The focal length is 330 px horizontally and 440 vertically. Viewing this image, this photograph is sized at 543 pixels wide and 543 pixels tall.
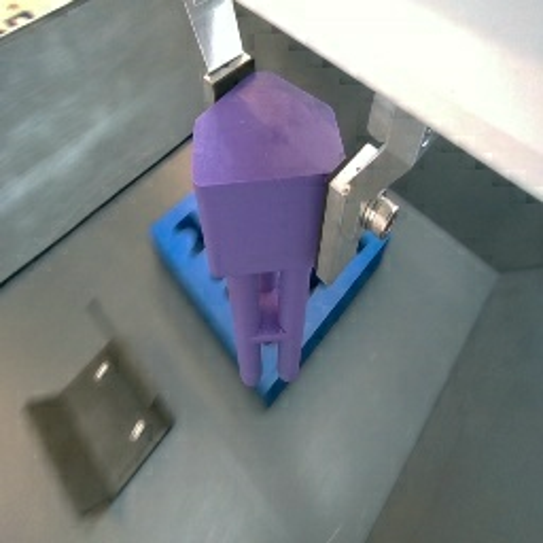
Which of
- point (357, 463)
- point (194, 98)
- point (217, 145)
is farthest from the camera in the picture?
point (194, 98)

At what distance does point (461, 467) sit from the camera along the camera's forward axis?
317mm

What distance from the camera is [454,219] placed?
0.479 m

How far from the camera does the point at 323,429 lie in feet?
1.237

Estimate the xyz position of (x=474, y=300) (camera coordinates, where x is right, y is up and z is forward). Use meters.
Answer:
(0.285, -0.030, 0.449)

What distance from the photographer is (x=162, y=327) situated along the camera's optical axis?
43.2cm

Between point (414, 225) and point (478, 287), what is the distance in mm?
108

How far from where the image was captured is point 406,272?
0.468 meters

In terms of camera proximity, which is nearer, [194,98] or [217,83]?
[217,83]

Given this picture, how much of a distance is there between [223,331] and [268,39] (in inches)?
16.82

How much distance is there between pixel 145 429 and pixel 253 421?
122mm

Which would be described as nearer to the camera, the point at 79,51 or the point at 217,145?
the point at 217,145

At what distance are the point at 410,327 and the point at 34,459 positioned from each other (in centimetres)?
46.2

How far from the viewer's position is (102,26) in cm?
50.8

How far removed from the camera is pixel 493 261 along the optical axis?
46.5 centimetres

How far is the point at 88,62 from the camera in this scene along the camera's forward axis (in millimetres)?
500

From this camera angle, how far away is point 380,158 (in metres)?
0.096

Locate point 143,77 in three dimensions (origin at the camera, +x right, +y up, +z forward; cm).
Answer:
(-20.2, 24.1, 54.3)

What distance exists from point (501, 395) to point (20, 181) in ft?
2.080

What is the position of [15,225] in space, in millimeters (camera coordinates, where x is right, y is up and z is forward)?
(-351, 48, 462)

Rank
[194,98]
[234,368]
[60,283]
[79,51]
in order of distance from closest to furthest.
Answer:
1. [234,368]
2. [60,283]
3. [79,51]
4. [194,98]

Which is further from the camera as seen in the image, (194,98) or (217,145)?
(194,98)

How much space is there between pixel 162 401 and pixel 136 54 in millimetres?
419
